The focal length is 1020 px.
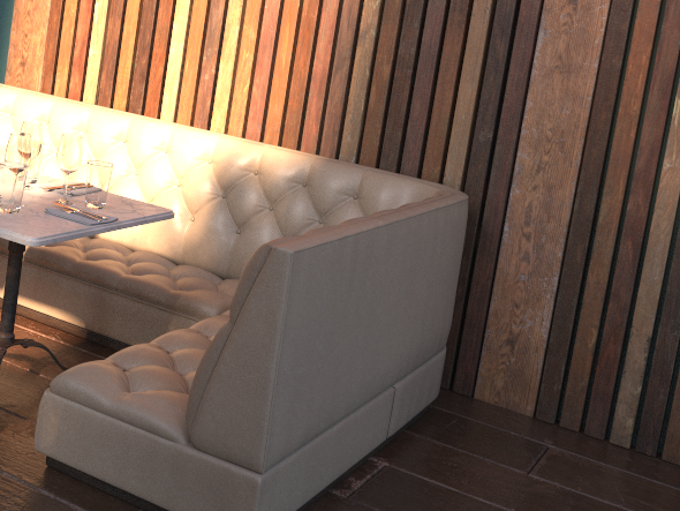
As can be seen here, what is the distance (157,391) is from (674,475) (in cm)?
202

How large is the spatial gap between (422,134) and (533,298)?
79 cm

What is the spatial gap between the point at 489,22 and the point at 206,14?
1.35 meters

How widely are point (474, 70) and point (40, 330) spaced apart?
2082 millimetres

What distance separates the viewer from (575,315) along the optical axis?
4163 millimetres

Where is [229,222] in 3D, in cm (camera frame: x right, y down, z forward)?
(-48, -14, 442)

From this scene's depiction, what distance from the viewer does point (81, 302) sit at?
4.16 m

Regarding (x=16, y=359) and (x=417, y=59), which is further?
(x=417, y=59)

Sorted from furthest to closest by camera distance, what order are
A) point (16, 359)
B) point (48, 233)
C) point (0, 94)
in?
1. point (0, 94)
2. point (16, 359)
3. point (48, 233)

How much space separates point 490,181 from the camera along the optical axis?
419cm

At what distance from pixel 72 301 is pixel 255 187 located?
90 cm

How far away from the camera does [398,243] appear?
3.33m

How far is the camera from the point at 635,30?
12.7 ft

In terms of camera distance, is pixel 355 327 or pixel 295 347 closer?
pixel 295 347

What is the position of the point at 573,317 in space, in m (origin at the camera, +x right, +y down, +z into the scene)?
(0.91, 0.23, 4.14)

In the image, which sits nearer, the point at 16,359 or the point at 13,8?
the point at 16,359

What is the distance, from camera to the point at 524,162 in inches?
163

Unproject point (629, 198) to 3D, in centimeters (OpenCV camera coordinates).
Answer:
(110, -22, 397)

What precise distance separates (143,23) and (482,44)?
1689 mm

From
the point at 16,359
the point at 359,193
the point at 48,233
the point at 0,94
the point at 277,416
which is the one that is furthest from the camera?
the point at 0,94

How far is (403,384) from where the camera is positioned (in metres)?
3.69

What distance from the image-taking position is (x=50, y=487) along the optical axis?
3.02 metres

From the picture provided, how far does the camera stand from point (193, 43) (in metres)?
4.69
